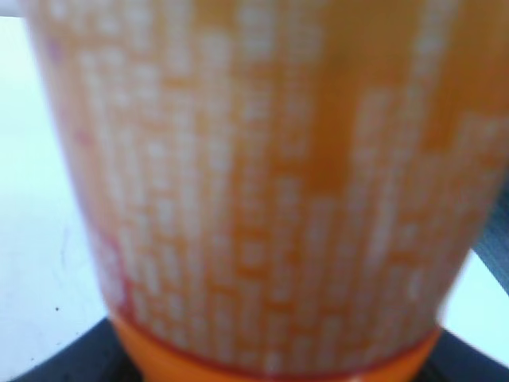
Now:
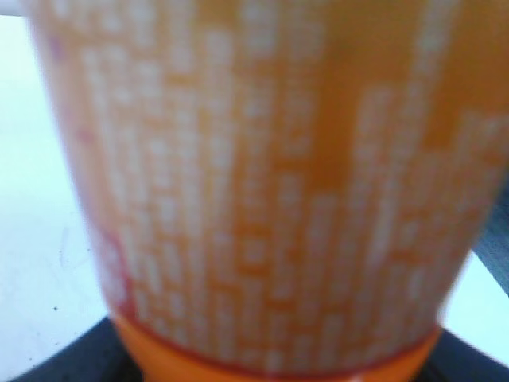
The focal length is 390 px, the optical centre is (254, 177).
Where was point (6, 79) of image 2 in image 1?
[6, 80]
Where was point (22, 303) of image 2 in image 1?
[24, 304]
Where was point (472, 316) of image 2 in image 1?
[472, 315]
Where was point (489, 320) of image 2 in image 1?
[489, 319]
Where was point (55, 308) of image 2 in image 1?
[57, 308]
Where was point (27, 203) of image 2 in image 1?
[28, 203]
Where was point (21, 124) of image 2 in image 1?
[21, 125]
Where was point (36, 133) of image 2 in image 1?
[36, 134]
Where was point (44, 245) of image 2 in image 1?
[45, 245]
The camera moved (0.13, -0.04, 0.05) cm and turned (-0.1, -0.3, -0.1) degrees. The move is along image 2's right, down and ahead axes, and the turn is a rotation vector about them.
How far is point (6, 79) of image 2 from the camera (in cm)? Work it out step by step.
In image 1: (6, 80)
Lens distortion: small
Corrected for the turn = (6, 80) rotated by (0.1, 0.3, 0.1) degrees = (9, 79)
Parallax in x = 9 - 6 = 3 px, too small to triangulate
Estimated depth ≈ 30.8 cm
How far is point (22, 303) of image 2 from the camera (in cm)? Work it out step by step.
In image 1: (24, 304)
Lens distortion: small
Corrected for the turn = (24, 304) rotated by (0.1, 0.3, 0.1) degrees = (27, 302)
Parallax in x = 27 - 22 = 5 px, too small to triangulate
Estimated depth ≈ 16.2 cm
